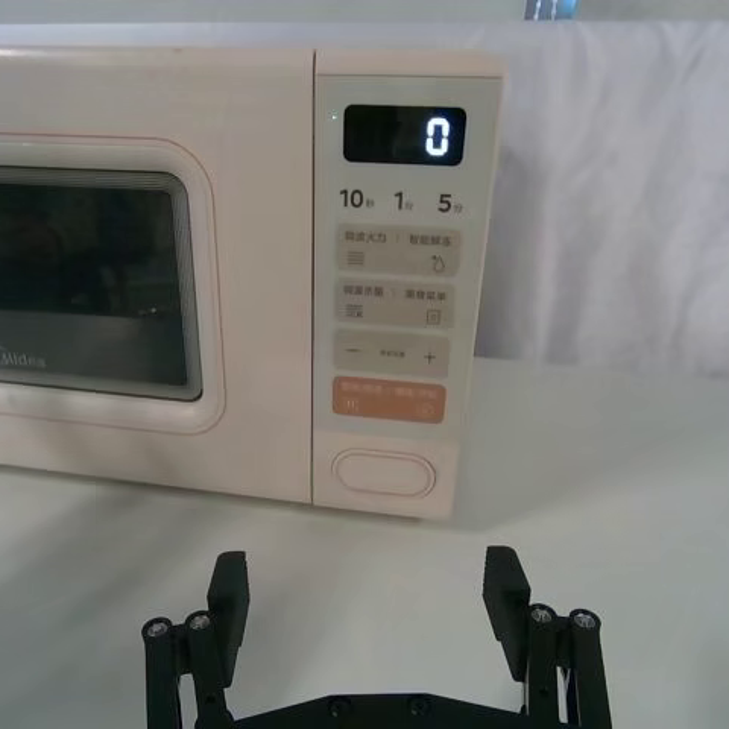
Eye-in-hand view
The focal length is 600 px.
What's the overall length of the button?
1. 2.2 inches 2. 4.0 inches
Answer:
1. 2.2 inches
